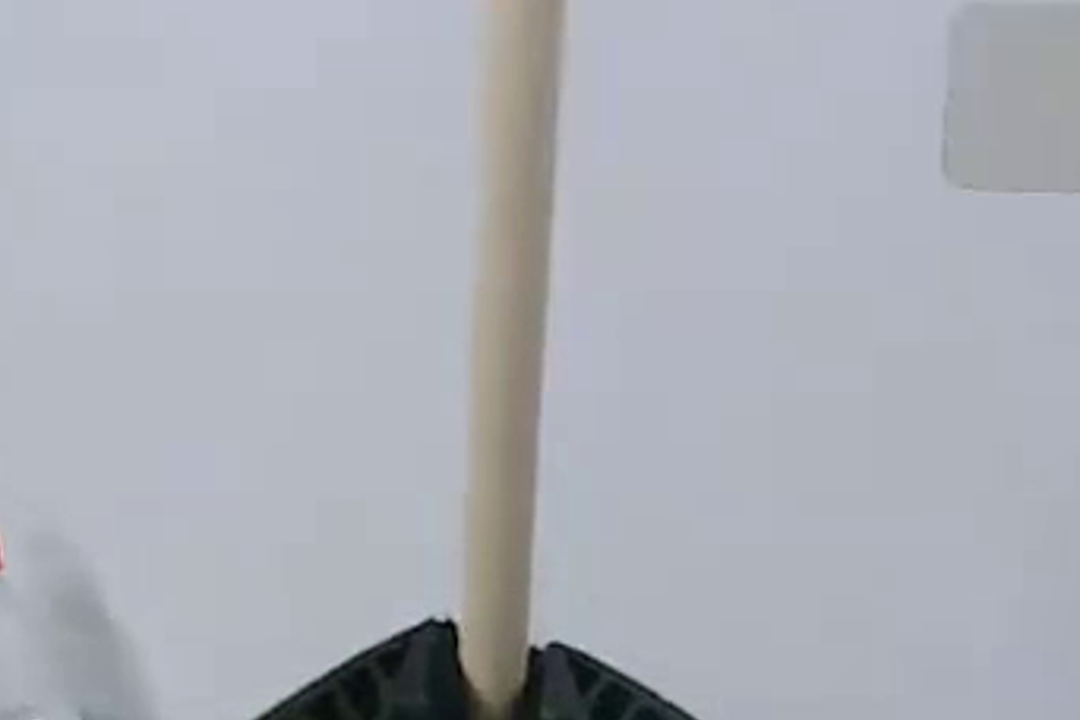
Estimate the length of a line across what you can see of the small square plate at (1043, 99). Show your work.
True size ≈ 5.6 cm
Opposite edges: (1042, 4), (1042, 194)
Size in pixels = 194 − 4 = 190 px
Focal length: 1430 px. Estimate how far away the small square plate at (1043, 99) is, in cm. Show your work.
Distance = focal length × true size ÷ size in pixels = 1430 × 5.6 ÷ 190 = 42.1 cm
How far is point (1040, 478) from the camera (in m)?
0.470
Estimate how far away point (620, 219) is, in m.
0.480
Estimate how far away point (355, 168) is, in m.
0.499
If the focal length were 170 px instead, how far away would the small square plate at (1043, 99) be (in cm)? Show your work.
Distance = focal length × true size ÷ size in pixels = 170 × 5.6 ÷ 190 = 5.0 cm
